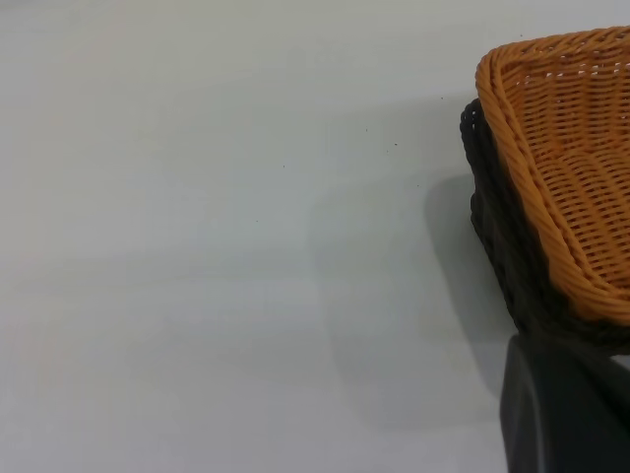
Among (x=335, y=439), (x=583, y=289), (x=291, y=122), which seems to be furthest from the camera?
(x=291, y=122)

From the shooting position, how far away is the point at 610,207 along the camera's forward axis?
42.3cm

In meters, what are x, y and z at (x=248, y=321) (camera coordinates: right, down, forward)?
(-0.054, 0.058, 0.445)

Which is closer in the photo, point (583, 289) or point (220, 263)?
point (583, 289)

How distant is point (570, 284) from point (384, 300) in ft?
0.57

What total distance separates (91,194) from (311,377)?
0.24 m

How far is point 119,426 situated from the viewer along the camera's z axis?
0.40m

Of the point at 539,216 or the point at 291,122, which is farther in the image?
the point at 291,122

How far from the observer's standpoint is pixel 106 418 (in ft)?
1.33

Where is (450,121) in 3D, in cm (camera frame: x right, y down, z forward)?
(11.8, -11.2, 55.5)

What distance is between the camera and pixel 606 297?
0.961 ft

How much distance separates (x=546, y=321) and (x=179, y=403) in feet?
0.80

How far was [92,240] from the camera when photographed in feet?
1.58

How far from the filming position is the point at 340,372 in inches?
16.70

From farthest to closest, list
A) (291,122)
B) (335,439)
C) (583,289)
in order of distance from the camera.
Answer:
(291,122), (335,439), (583,289)

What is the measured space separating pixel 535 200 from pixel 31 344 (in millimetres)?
353

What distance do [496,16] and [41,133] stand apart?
18.32 inches

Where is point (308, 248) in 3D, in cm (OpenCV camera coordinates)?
(-1.0, 0.4, 48.0)

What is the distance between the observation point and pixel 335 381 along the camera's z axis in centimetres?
42.1

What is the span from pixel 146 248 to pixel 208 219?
0.05 metres

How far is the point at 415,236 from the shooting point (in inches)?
19.16

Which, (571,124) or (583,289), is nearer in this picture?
(583,289)

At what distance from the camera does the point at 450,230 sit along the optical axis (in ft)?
1.61
